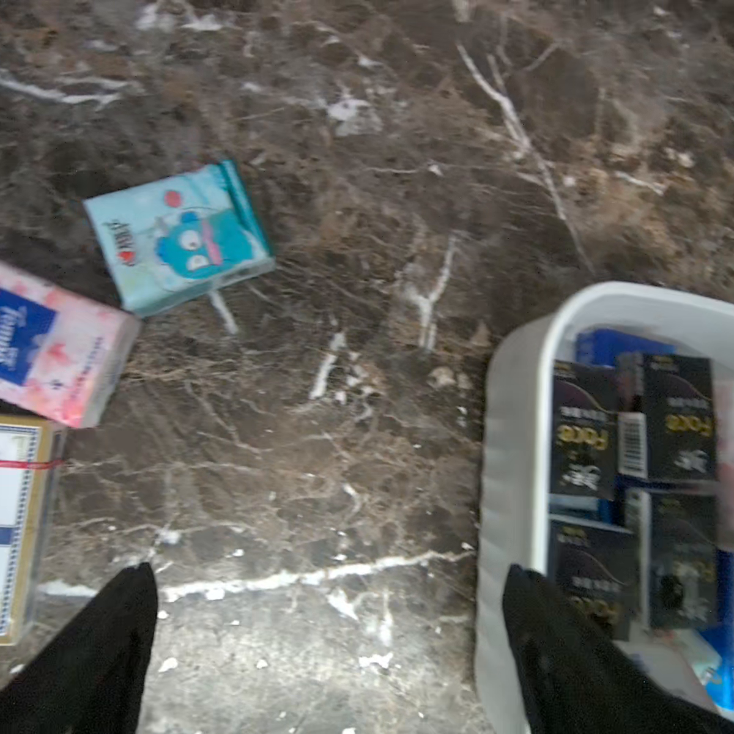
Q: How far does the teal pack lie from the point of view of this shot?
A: Roughly 19.1 centimetres.
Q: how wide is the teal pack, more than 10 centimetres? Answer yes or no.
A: no
